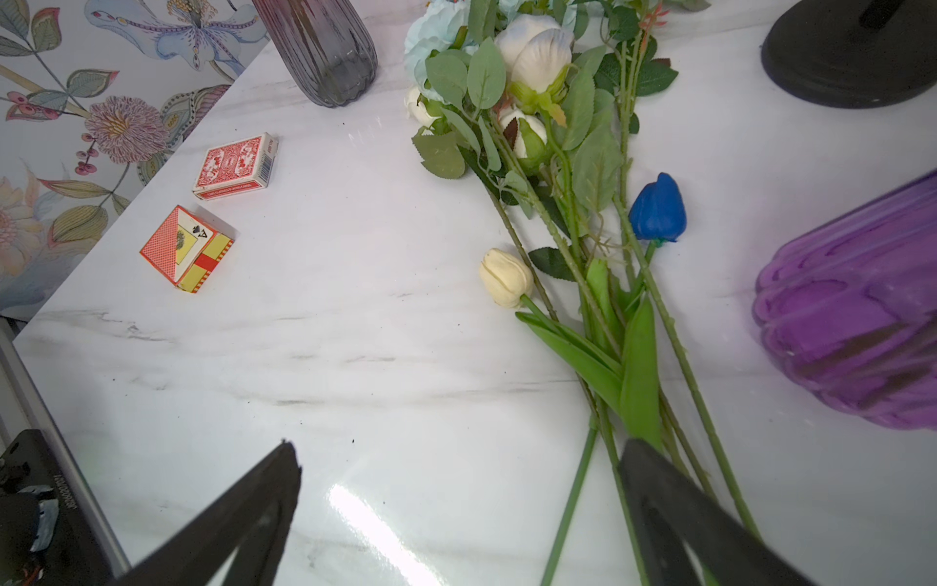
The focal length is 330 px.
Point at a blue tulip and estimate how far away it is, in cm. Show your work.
Position in the image: (659, 212)
Endpoints: (648, 184), (664, 240)
Size in pixels = √((664 − 648)² + (240 − 184)²) = 58 px
Physical size ≈ 3.9 cm
Distance from the camera = focal length × physical size ÷ size in pixels = 330 × 3.9 ÷ 58 = 22.2 cm
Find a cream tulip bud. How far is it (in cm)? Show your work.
Position in the image: (505, 273)
Endpoints: (481, 266), (528, 293)
Size in pixels = √((528 − 481)² + (293 − 266)²) = 54 px
Physical size ≈ 4.0 cm
Distance from the camera = focal length × physical size ÷ size in pixels = 330 × 4.0 ÷ 54 = 24.4 cm
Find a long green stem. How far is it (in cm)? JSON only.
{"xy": [593, 430], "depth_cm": 20.9}
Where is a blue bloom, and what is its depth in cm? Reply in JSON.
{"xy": [203, 39], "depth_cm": 50.4}
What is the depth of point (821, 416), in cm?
18.7
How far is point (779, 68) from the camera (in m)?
0.262
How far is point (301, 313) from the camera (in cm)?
30.9
